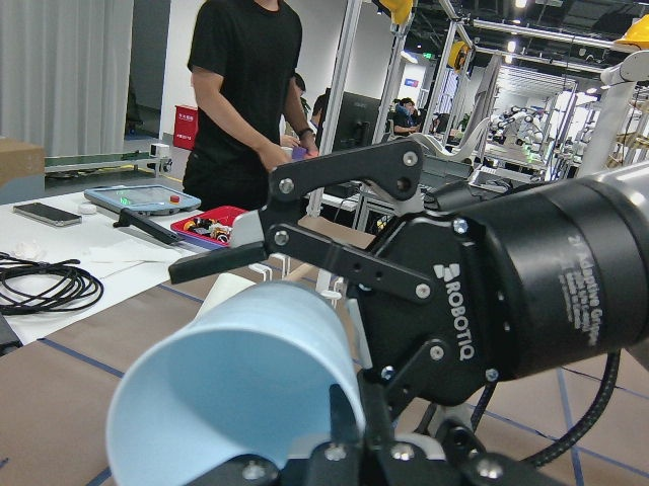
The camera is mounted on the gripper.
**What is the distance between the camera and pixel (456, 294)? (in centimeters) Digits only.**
18.8

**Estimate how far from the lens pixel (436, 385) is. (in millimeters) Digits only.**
192

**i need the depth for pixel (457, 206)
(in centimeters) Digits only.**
20.3

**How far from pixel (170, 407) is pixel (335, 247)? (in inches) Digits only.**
3.2

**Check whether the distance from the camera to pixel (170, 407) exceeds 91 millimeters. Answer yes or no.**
Yes.

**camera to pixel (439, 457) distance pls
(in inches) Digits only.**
6.0

